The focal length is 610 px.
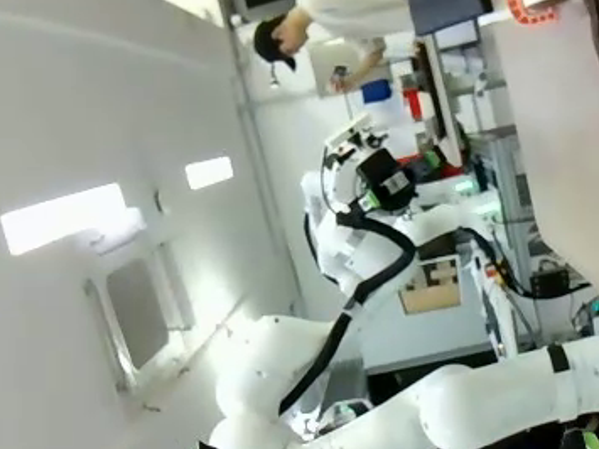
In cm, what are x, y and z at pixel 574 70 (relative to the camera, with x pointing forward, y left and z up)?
(59.5, -28.7, 16.9)

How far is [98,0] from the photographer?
11.900ft

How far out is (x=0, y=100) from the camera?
8.373 ft

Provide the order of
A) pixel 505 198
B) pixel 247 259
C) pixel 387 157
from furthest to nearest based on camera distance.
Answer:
pixel 247 259, pixel 505 198, pixel 387 157

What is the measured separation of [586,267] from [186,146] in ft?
12.933

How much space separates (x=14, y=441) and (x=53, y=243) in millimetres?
949

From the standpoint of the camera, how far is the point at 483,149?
2448 mm

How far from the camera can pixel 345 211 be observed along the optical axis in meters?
0.942

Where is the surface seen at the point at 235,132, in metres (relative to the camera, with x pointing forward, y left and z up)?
(5.454, 0.579, 0.821)

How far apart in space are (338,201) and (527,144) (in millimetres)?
320

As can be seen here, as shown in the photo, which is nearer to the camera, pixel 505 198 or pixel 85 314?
pixel 505 198

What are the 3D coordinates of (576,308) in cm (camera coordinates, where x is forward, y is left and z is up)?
(244.9, -118.8, -35.1)

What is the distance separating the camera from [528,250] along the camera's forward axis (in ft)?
7.582

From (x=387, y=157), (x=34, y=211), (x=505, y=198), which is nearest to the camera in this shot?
(x=387, y=157)

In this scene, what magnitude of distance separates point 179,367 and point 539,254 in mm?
2137

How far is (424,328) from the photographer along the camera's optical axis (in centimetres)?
528.2

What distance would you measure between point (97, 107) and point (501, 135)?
87.48 inches

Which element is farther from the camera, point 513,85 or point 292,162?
point 292,162

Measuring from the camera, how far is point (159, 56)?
434.1 centimetres

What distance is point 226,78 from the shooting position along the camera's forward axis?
555.6 cm

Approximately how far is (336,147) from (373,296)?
234 mm

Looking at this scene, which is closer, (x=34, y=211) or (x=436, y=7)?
(x=436, y=7)

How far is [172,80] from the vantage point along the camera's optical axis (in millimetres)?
4443
